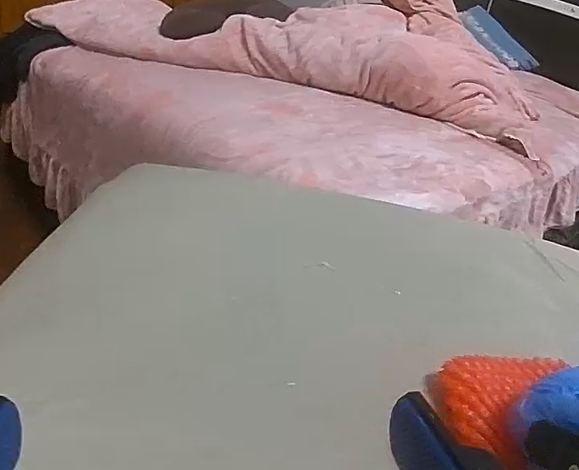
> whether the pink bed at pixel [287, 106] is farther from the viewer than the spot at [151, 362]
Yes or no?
yes
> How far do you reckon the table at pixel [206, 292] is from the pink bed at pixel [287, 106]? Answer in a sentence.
The table at pixel [206, 292] and the pink bed at pixel [287, 106] sit about 66.7 cm from each other.
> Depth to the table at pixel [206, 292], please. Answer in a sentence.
The table at pixel [206, 292] appears at a camera distance of 30.0 cm.
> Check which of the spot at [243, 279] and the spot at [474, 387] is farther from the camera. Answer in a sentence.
Between the spot at [243, 279] and the spot at [474, 387], the one lying at greater depth is the spot at [243, 279].
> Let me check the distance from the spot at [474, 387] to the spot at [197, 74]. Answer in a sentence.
As the crow flies, the spot at [474, 387] to the spot at [197, 74] is 98.5 cm.
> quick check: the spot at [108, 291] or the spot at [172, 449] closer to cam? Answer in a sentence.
Between the spot at [108, 291] and the spot at [172, 449], the one that comes first in depth is the spot at [172, 449].
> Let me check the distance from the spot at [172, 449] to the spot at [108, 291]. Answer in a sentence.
As the crow flies, the spot at [172, 449] to the spot at [108, 291] is 12.2 cm.
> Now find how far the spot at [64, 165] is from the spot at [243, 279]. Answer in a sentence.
As the crow flies, the spot at [243, 279] to the spot at [64, 165] is 92.7 cm.
